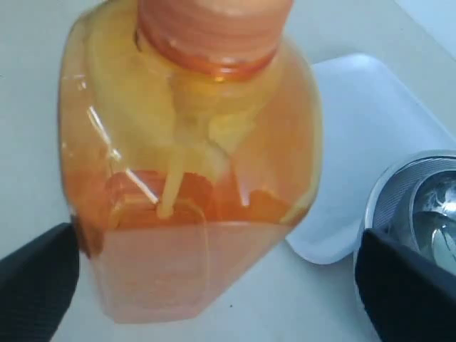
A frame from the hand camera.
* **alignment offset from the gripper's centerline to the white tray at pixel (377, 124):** right by 17.9 cm, down by 3.6 cm
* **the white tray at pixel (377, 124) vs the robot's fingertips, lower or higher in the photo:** higher
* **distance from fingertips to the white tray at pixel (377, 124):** 34.6 cm
